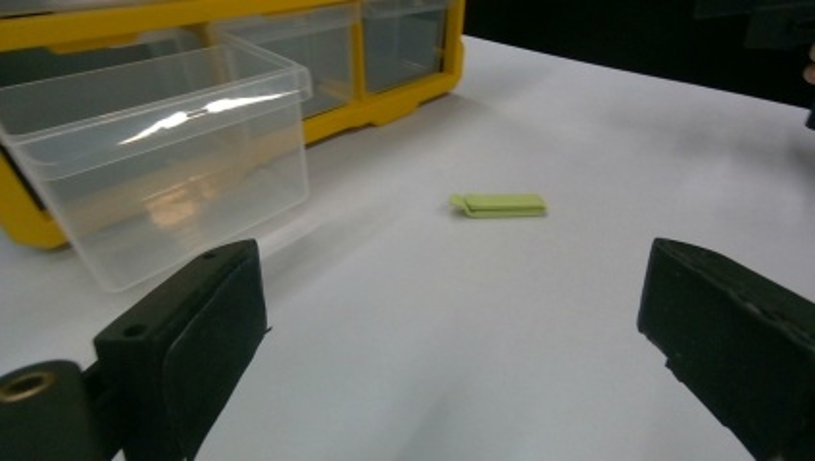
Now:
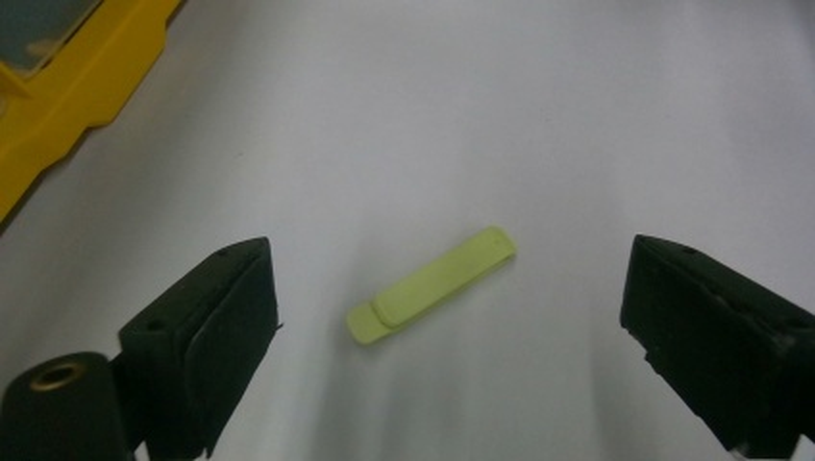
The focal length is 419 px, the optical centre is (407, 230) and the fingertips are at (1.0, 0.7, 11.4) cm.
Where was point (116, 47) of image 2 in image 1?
[397, 99]
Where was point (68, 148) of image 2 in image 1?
[360, 124]
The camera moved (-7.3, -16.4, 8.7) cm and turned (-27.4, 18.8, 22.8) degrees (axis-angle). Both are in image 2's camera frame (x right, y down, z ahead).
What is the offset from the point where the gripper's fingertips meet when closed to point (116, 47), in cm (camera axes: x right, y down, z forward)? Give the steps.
Match in image 1: (397, 99)
Lens distortion: small
With the camera's turn undone = (397, 99) rotated by (27.4, -18.8, -22.8) degrees = (94, -155)
Parallax in y = -155 − 47 = -202 px
Pixels from centre = -155 − 230 = -385 px
Depth = (focal length × move down − pixels from centre × move ahead) / parallax = (419 × (-16.4) − (-385) × 8.7) / (-202) = (-6871.6 − (-3349.5)) / (-202) = -3522.1 / (-202) = 17.4 cm
Right of the camera ≈ -12.3 cm
Down from the camera ≈ -7.7 cm
From the fingertips = (right, down, depth) − fingertips = (-12.3, -7.7, 17.4) − (1.0, 0.7, 11.4) = (-13.3, -8.4, 6.0) cm
Between the fingers? no
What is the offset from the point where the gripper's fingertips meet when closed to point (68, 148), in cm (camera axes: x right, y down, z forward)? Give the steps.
Match in image 1: (360, 124)
Lens distortion: small
With the camera's turn undone = (360, 124) rotated by (27.4, -18.8, -22.8) degrees = (63, -95)
Parallax in y = -95 − 148 = -243 px
Pixels from centre = -95 − 230 = -325 px
Depth = (focal length × move down − pixels from centre × move ahead) / parallax = (419 × (-16.4) − (-325) × 8.7) / (-243) = (-6871.6 − (-2827.5)) / (-243) = -4044.1 / (-243) = 16.6 cm
Right of the camera ≈ -13.6 cm
Down from the camera ≈ -3.3 cm
From the fingertips = (right, down, depth) − fingertips = (-13.6, -3.3, 16.6) − (1.0, 0.7, 11.4) = (-14.6, -4.0, 5.2) cm
Between the fingers? no
